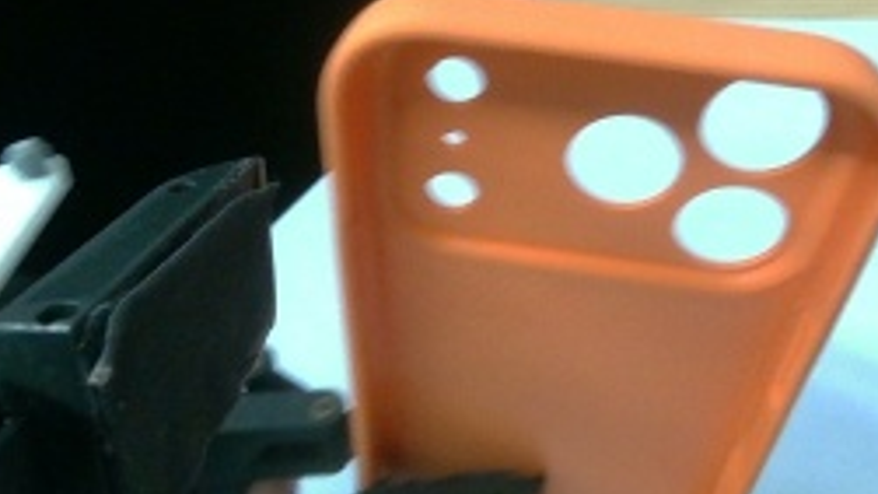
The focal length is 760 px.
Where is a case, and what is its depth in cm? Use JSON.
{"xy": [599, 317], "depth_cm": 12.5}
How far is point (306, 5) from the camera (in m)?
1.217
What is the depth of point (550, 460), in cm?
15.3
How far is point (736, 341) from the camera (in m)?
0.122
